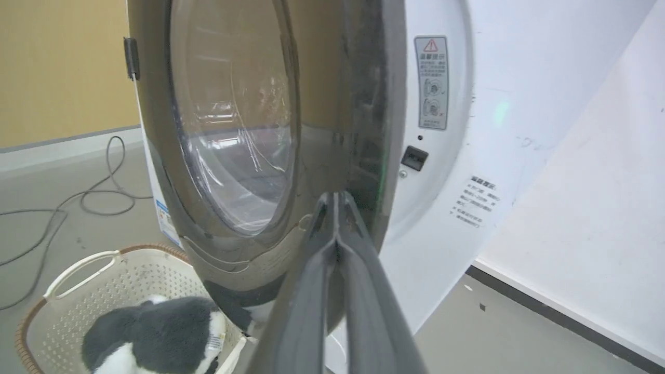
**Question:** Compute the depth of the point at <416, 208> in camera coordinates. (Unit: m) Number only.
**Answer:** 0.275

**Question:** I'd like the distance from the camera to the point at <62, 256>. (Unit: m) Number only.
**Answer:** 0.568

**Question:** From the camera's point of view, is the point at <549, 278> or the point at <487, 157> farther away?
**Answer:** point at <549, 278>

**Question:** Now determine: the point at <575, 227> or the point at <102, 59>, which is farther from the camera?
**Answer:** point at <102, 59>

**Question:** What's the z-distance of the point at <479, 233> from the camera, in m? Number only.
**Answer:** 0.240

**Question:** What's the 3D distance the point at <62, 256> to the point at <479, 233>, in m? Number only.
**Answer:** 0.854

